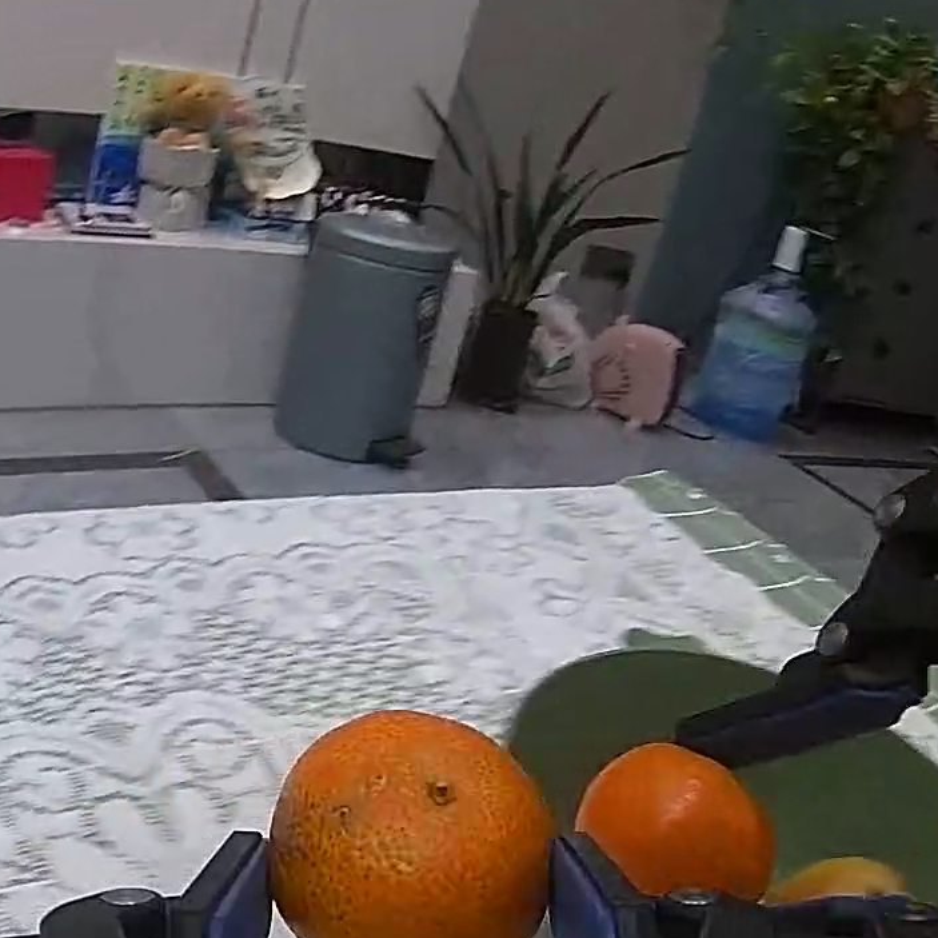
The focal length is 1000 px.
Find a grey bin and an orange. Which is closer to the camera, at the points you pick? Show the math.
Grey bin: at (374, 279), depth ~ 158.8 cm
Orange: at (411, 833), depth ~ 14.1 cm
Comparison: 14.1 < 158.8
Closer to the camera: orange
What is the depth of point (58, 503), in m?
1.382
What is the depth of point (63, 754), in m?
0.357
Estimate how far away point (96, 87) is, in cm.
158.5
